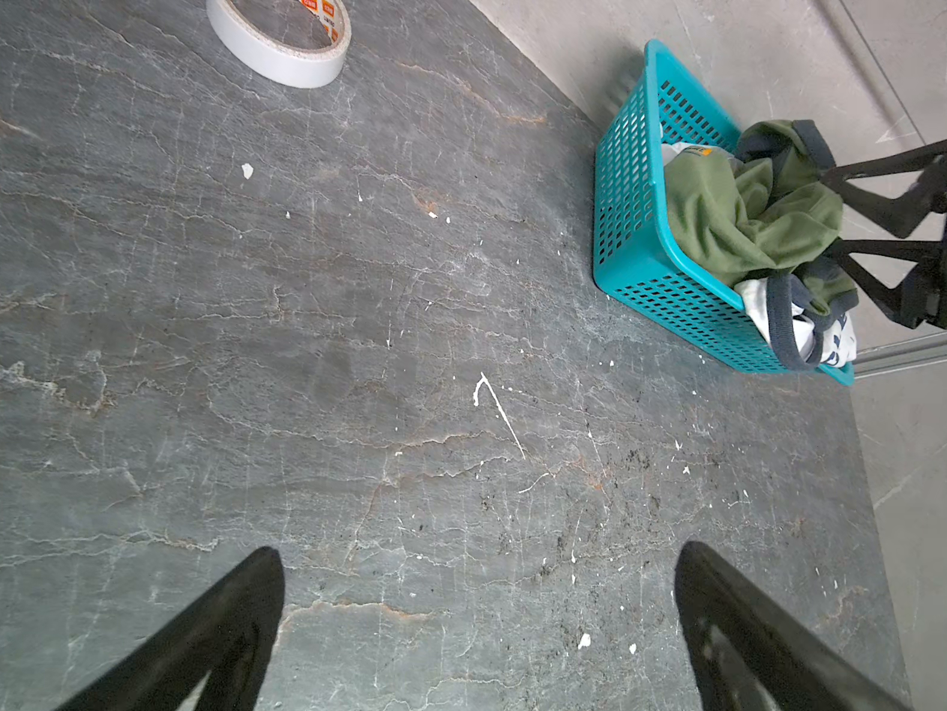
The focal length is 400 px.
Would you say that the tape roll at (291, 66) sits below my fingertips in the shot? No.
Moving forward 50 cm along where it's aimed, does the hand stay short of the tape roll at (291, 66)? No.
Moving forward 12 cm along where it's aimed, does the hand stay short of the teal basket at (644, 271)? Yes.
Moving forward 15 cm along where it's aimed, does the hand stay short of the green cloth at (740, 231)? Yes.
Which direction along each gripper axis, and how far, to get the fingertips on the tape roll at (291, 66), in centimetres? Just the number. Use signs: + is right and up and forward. (-12.6, 12.5, 27.0)
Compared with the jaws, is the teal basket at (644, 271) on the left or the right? right
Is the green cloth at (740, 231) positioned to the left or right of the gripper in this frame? right
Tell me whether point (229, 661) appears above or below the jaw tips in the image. Below.
